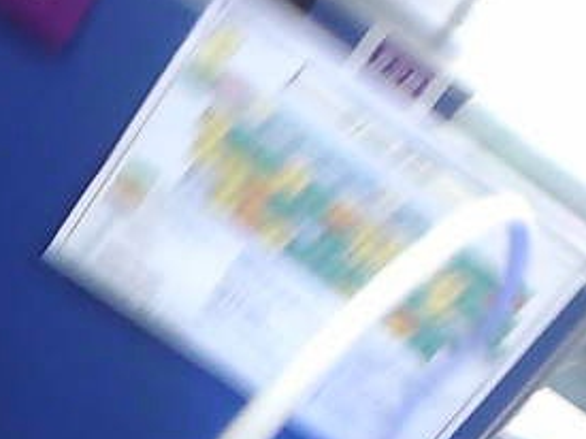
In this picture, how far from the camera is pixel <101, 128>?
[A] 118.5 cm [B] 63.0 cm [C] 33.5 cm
[B] 63.0 cm
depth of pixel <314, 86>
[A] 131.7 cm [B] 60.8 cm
[B] 60.8 cm
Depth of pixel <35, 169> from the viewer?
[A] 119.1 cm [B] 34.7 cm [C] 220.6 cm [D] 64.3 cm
[D] 64.3 cm
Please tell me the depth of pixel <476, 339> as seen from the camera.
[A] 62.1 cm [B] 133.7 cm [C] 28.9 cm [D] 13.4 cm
[A] 62.1 cm
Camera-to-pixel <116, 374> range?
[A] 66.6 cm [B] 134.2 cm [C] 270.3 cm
[A] 66.6 cm
